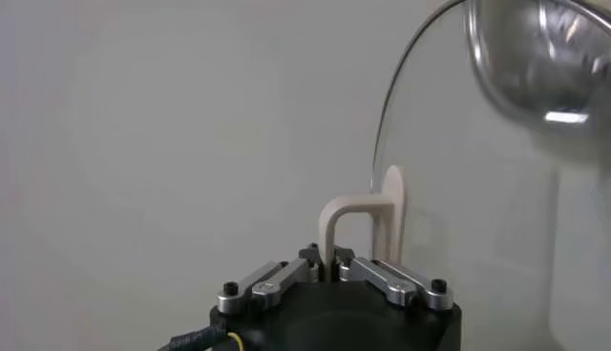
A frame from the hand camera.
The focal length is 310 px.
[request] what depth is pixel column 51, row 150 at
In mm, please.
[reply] Depth: 665 millimetres.
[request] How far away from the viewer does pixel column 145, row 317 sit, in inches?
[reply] It's 28.2 inches away.
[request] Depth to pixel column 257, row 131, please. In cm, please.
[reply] It's 57.8 centimetres away.
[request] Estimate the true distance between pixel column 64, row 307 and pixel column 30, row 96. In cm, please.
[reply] ~49.0 centimetres
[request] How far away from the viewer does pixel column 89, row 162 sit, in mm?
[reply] Roughly 653 millimetres from the viewpoint.
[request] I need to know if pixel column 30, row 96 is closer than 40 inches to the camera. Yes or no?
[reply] Yes
